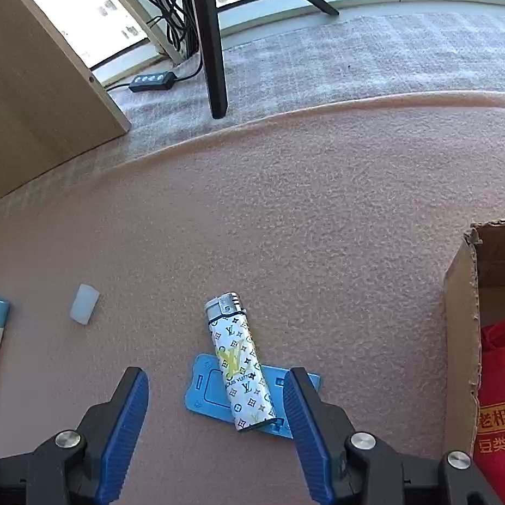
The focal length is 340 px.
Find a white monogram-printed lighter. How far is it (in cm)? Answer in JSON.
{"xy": [247, 391], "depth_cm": 17.2}
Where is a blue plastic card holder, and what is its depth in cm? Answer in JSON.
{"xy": [205, 396], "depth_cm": 19.6}
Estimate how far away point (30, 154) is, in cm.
36.2
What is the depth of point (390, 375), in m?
0.157
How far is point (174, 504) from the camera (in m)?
0.186
